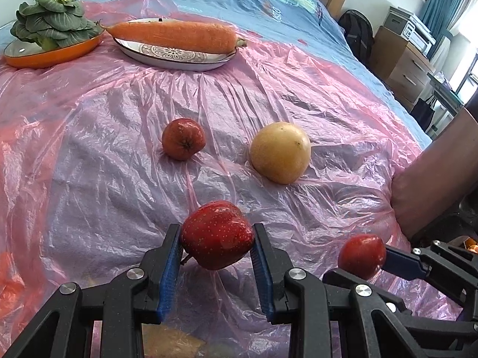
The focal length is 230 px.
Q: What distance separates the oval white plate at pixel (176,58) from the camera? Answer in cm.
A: 26.6 centimeters
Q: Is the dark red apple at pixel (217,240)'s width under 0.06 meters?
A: yes
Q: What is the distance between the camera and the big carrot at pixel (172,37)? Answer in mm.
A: 272 millimeters
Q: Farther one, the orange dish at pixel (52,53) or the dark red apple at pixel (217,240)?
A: the orange dish
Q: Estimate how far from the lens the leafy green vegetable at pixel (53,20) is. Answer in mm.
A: 203 millimeters
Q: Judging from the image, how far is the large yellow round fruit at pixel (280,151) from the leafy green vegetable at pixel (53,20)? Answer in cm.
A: 33.2 centimeters
